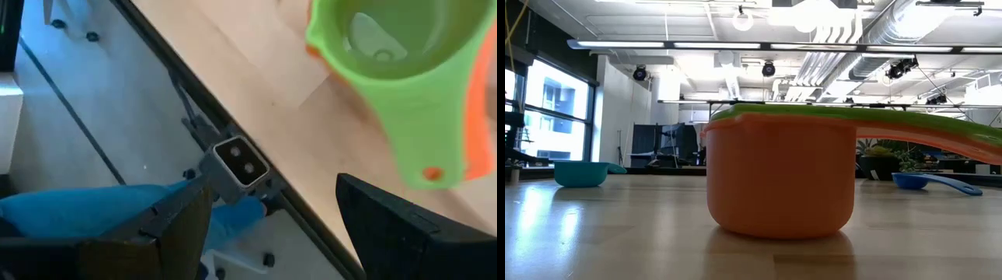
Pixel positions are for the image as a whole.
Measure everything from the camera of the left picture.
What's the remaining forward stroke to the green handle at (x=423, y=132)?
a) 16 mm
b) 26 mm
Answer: b
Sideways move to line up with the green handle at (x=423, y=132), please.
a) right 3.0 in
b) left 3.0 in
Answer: a
